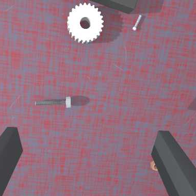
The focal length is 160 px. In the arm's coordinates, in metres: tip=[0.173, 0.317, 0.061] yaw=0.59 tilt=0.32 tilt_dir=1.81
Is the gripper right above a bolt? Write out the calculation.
Bolt: at (56, 102)
Spot straight below the gripper: (77, 103)
Error right in the picture ~ -0.029 m
Error up in the picture ~ 0.003 m
Picture right, in the arm's axes = (cos(yaw), sin(yaw)) = (cos(0.59), sin(0.59)) = (0.831, 0.556)
Picture up, in the arm's axes = (-sin(yaw), cos(yaw)) = (-0.556, 0.831)
Move = error right * picture right + error up * picture up = -0.029 * (0.831, 0.556) + 0.003 * (-0.556, 0.831) = (-0.026, -0.014) m
Target = tip + move = (0.173, 0.317) + (-0.026, -0.014) = (0.147, 0.303) m
Distance to move = sqrt((-0.026)**2 + (-0.014)**2) = 0.030 m
Lined up (within 0.02 m)? 0.030 >= 0.02, so no
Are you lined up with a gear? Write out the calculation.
Gear: at (87, 16)
Spot straight below the gripper: (77, 103)
Error right in the picture ~ 0.011 m
Error up in the picture ~ 0.106 m
Picture right, in the arm's axes = (cos(yaw), sin(yaw)) = (cos(0.59), sin(0.59)) = (0.831, 0.556)
Picture up, in the arm's axes = (-sin(yaw), cos(yaw)) = (-0.556, 0.831)
Move = error right * picture right + error up * picture up = 0.011 * (0.831, 0.556) + 0.106 * (-0.556, 0.831) = (-0.050, 0.094) m
Target = tip + move = (0.173, 0.317) + (-0.050, 0.094) = (0.123, 0.411) m
Distance to move = sqrt((-0.050)**2 + 0.094**2) = 0.106 m
Lined up (within 0.02 m)? 0.106 >= 0.02, so no
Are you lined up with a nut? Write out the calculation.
Nut: at (152, 166)
Spot straight below the gripper: (77, 103)
Error right in the picture ~ 0.115 m
Error up in the picture ~ -0.099 m
Picture right, in the arm's axes = (cos(yaw), sin(yaw)) = (cos(0.59), sin(0.59)) = (0.831, 0.556)
Picture up, in the arm's axes = (-sin(yaw), cos(yaw)) = (-0.556, 0.831)
Move = error right * picture right + error up * picture up = 0.115 * (0.831, 0.556) + (-0.099) * (-0.556, 0.831) = (0.151, -0.018) m
Target = tip + move = (0.173, 0.317) + (0.151, -0.018) = (0.324, 0.299) m
Distance to move = sqrt(0.151**2 + (-0.018)**2) = 0.152 m
Lined up (within 0.02 m)? 0.152 >= 0.02, so no
